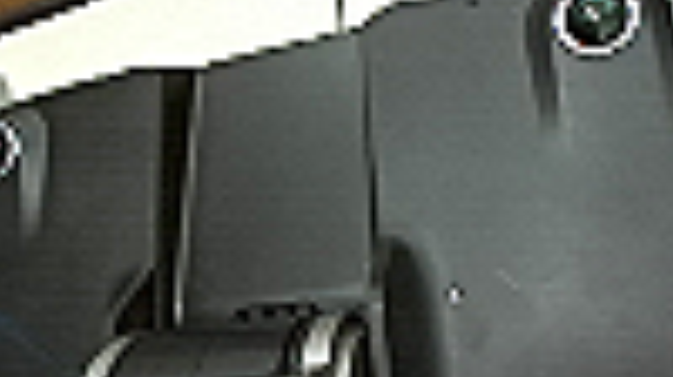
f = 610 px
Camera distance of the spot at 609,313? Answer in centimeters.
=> 37.8 centimeters
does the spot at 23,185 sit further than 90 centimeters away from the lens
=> No
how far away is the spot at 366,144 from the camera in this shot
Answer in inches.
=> 19.0 inches
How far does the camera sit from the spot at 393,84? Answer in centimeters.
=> 45.8 centimeters
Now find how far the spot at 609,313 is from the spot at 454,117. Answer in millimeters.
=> 169 millimeters
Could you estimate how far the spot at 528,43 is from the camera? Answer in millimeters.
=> 425 millimeters
